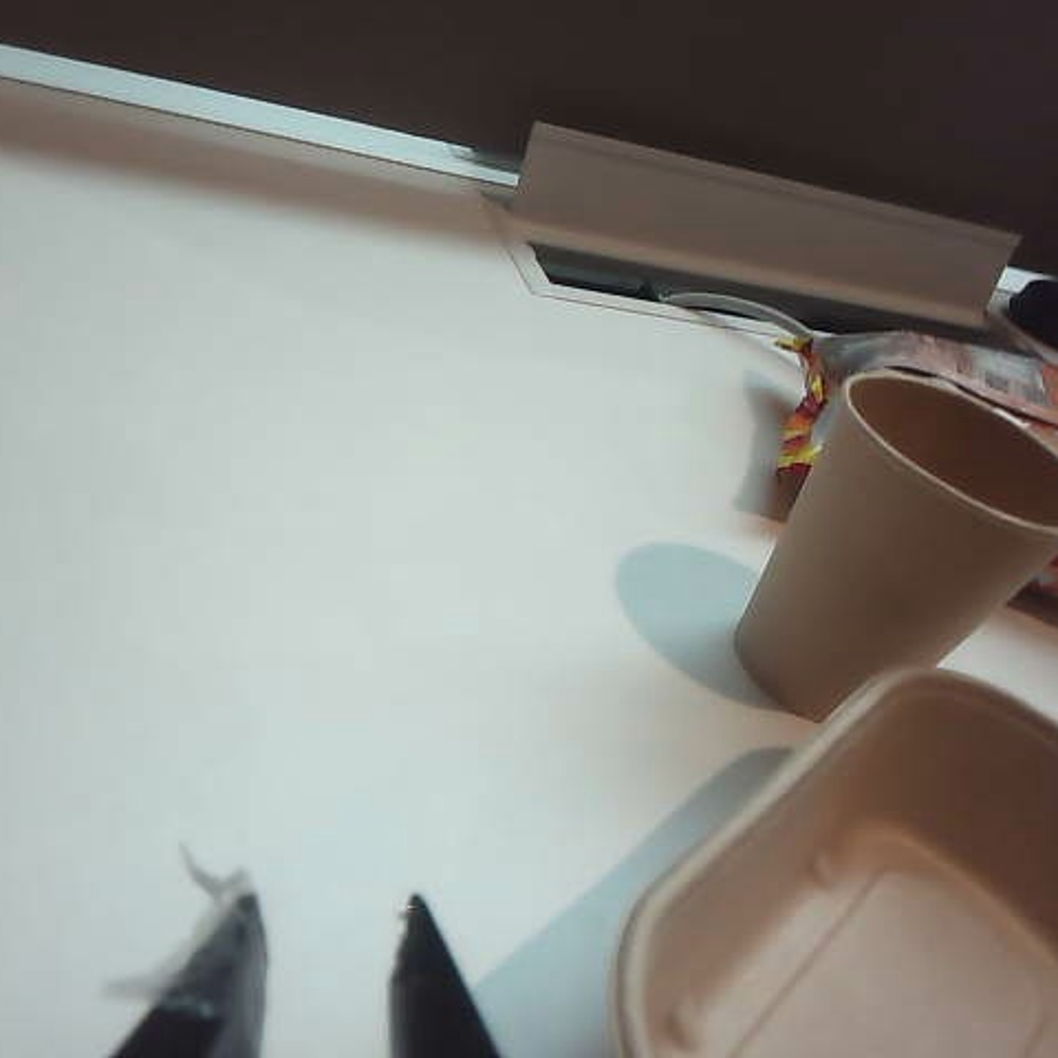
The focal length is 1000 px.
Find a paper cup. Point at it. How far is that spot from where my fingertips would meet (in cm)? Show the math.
Where the fingertips would meet: at (328, 932), depth: about 9.5 cm
Paper cup: at (933, 505), depth: about 27.5 cm
Forward = object depth - fingertip depth = 27.5 - 9.5 = 18.0 cm
Right of the fingertips: about 14.8 cm
Down from the fingertips: about -4.5 cm
Total distance = sqrt(forward^2 + right^2 + down^2) = sqrt(18.0^2 + 14.8^2 + (-4.5)^2) = 23.7 cm
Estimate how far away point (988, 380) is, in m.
0.428
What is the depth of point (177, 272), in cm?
43.7
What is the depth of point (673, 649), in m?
0.330
